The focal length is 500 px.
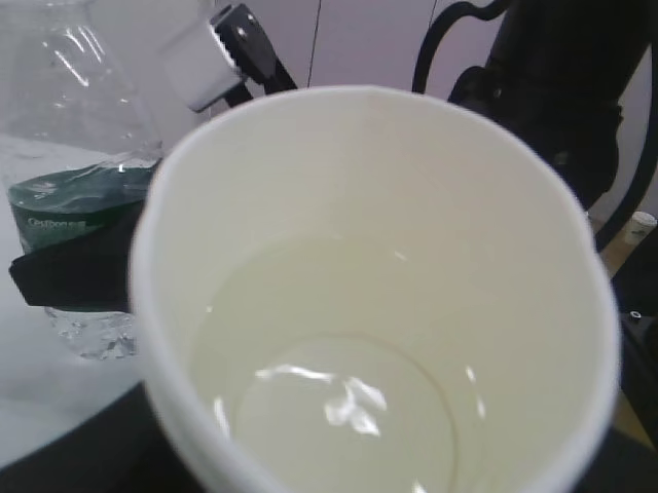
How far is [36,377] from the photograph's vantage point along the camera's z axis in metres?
0.262

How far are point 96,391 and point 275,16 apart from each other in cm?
154.3

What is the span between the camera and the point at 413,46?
1.670m

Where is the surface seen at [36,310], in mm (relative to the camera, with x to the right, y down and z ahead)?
(-172, 48, 300)

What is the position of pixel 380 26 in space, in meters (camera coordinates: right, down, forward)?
(0.166, -0.652, 1.627)

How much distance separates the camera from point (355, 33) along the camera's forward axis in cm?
163.9

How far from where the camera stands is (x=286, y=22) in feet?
5.300

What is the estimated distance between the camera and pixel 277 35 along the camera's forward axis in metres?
1.650

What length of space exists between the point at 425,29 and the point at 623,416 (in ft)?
5.030

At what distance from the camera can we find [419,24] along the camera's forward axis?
162.7 cm

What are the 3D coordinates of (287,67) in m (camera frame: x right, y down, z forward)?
(-0.143, -0.555, 1.730)

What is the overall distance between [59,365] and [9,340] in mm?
34

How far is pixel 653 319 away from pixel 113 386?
1.091 ft

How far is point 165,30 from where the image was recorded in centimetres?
128.3

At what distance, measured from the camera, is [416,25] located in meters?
1.627

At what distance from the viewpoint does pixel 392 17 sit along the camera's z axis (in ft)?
5.292
